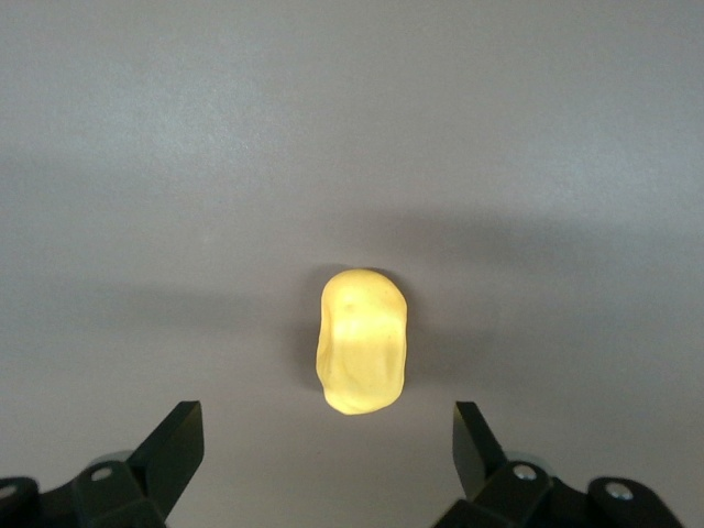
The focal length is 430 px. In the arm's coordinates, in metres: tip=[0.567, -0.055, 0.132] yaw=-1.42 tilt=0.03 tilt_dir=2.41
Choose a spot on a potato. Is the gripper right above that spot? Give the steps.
Potato: pixel (362, 341)
Spot straight below the gripper: (340, 364)
Error right in the picture ≈ 0.012 m
Error up in the picture ≈ 0.013 m
Picture right, in the arm's axes = (cos(yaw), sin(yaw)) = (cos(-1.42), sin(-1.42)) = (0.150, -0.989)
Picture up, in the arm's axes = (-sin(yaw), cos(yaw)) = (0.989, 0.150)
Move = error right * picture right + error up * picture up = 0.012 * (0.150, -0.989) + 0.013 * (0.989, 0.150) = (0.015, -0.010) m
Target = tip + move = (0.567, -0.055) + (0.015, -0.010) = (0.582, -0.065) m
Length of the move = sqrt(0.015^2 + (-0.010)^2) = 0.018 m
Lined up (within 0.02 m)? 0.018 < 0.02, so yes
